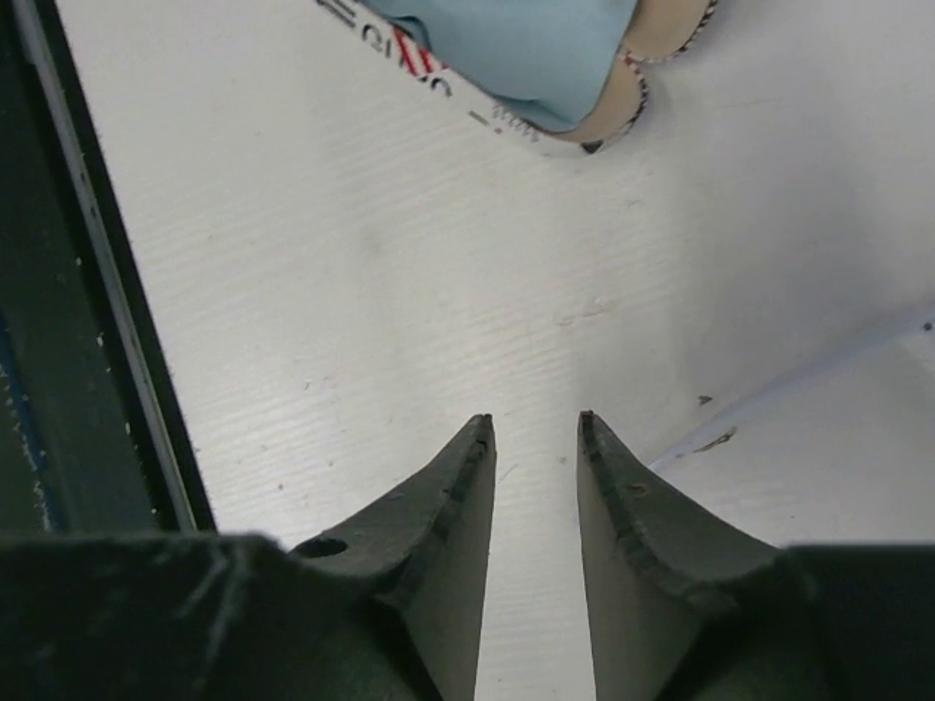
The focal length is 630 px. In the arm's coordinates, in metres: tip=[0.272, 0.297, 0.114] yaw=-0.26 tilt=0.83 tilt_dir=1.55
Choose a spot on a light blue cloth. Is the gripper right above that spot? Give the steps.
Light blue cloth: pixel (528, 47)
Spot straight below the gripper: (594, 391)
Gap right in the picture ≈ -0.020 m
Gap up in the picture ≈ 0.123 m
Picture right, in the arm's axes = (cos(yaw), sin(yaw)) = (cos(-0.26), sin(-0.26)) = (0.966, -0.257)
Picture up, in the arm's axes = (-sin(yaw), cos(yaw)) = (0.257, 0.966)
Move = gap right · picture right + gap up · picture up = -0.020 · (0.966, -0.257) + 0.123 · (0.257, 0.966) = (0.012, 0.124) m
Target = tip + move = (0.272, 0.297) + (0.012, 0.124) = (0.284, 0.421) m
Distance to move = √(0.012² + 0.124²) = 0.125 m
Lined up (within 0.02 m)? 0.125 ≥ 0.02, so no
